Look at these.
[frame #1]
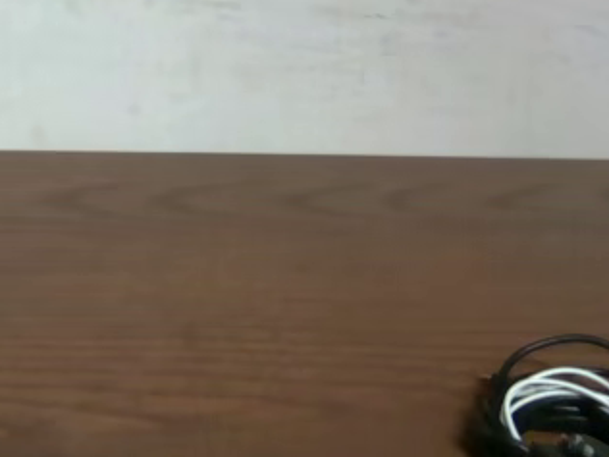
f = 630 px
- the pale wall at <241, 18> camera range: 55.4 cm
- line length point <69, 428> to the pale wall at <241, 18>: 38.8 cm
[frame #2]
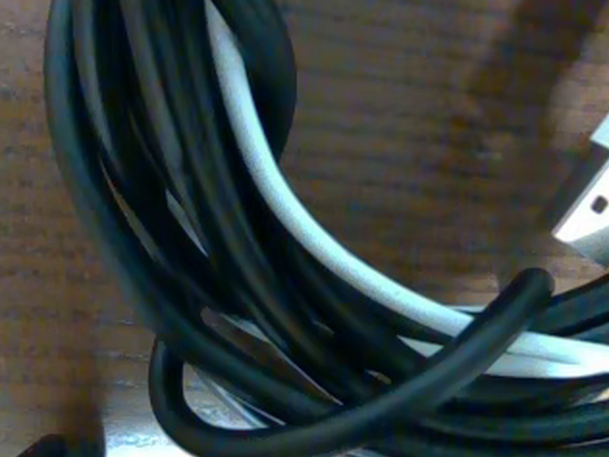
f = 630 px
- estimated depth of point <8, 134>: 8.0 cm
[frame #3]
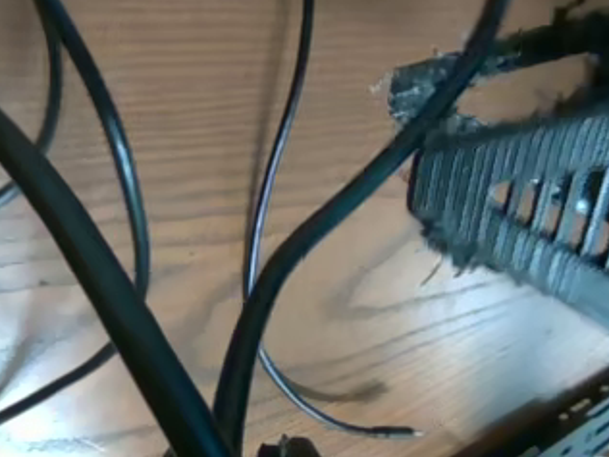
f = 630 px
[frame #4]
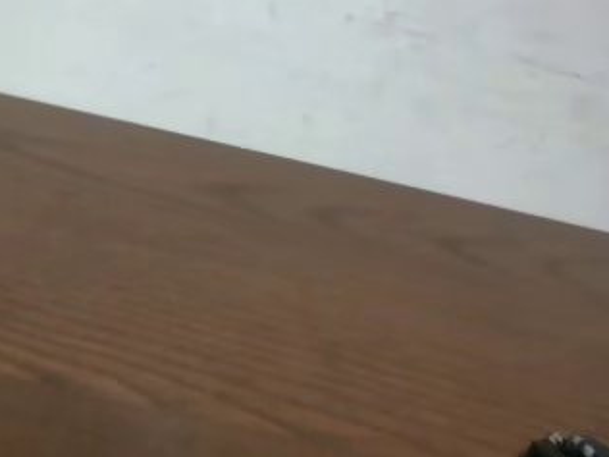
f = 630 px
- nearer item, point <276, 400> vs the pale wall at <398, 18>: point <276, 400>
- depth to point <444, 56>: 56.8 cm
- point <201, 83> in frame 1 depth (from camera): 57.1 cm
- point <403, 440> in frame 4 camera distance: 33.7 cm
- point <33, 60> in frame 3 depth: 20.9 cm
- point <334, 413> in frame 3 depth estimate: 35.5 cm
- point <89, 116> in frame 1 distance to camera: 55.8 cm
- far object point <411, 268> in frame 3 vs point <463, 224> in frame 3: point <411, 268> in frame 3
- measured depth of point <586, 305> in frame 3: 12.2 cm
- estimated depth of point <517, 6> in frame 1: 61.6 cm
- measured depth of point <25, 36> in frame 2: 7.9 cm
